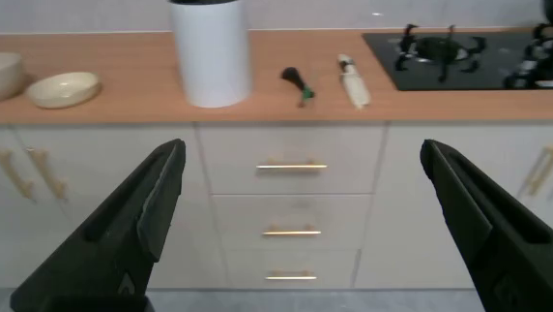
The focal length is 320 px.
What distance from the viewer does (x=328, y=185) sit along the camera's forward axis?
0.710m

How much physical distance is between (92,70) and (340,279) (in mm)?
890

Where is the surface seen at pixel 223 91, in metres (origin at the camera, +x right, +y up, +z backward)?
(-0.097, 0.118, -0.585)

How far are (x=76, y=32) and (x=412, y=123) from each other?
110.9cm

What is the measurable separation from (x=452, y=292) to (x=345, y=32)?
0.906 meters

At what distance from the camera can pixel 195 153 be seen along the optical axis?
657 mm

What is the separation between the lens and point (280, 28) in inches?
40.38

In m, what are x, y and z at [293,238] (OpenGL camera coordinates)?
(0.045, -0.217, -0.824)

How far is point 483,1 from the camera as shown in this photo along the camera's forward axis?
95.9 cm

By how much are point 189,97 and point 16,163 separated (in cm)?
44.3

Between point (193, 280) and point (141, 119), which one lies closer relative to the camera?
point (141, 119)

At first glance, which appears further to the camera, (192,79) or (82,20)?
(82,20)

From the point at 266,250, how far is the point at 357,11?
776 mm

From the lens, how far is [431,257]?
878mm

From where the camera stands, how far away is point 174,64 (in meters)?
0.791

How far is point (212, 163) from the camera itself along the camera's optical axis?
2.208ft

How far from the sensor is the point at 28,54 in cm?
90.3

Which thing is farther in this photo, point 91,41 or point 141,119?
point 91,41

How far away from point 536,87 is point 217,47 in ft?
2.203

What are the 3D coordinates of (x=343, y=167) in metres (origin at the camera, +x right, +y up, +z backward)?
(0.145, -0.024, -0.676)

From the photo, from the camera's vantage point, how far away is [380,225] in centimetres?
79.2
